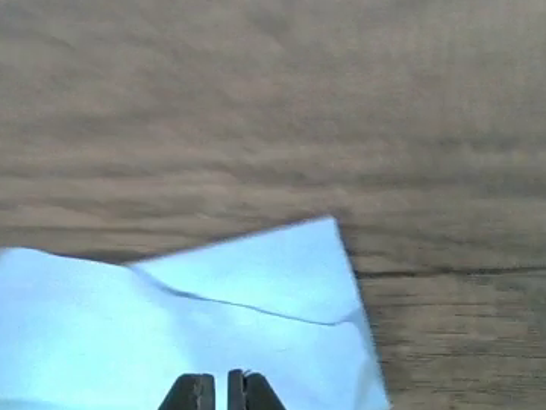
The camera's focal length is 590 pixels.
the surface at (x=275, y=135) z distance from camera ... 175 mm
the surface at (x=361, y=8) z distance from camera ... 176 mm
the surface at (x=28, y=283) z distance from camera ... 186 mm
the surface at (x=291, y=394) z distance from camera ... 155 mm
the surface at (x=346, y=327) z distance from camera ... 157 mm
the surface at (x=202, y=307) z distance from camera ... 168 mm
